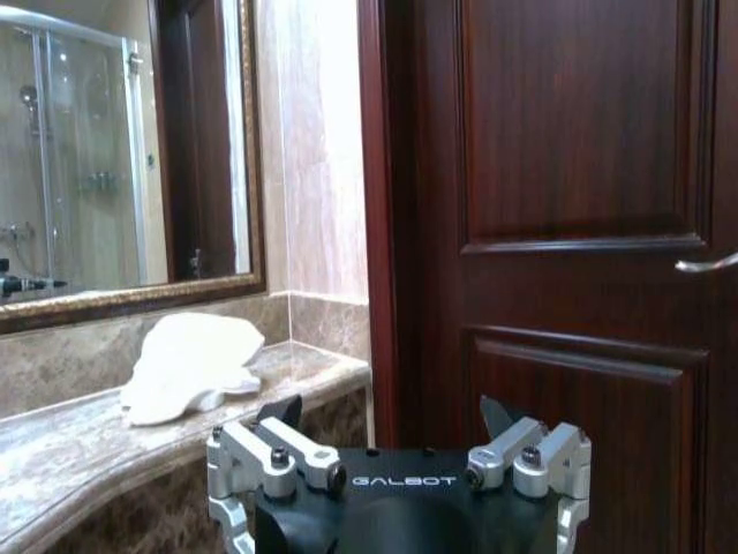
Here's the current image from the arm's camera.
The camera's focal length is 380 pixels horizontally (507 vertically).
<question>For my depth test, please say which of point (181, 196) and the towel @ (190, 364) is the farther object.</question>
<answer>point (181, 196)</answer>
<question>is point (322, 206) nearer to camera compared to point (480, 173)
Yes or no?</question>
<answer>No</answer>
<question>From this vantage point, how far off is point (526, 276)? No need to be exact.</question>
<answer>I'd say 766 millimetres.</answer>
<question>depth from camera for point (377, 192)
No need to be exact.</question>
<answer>It's about 890 millimetres away.</answer>
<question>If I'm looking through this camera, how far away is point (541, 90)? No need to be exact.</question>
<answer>721 millimetres or so.</answer>
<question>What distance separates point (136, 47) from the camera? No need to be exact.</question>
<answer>2120 millimetres from the camera.</answer>
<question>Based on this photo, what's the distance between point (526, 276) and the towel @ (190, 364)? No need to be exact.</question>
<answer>approx 705 millimetres</answer>
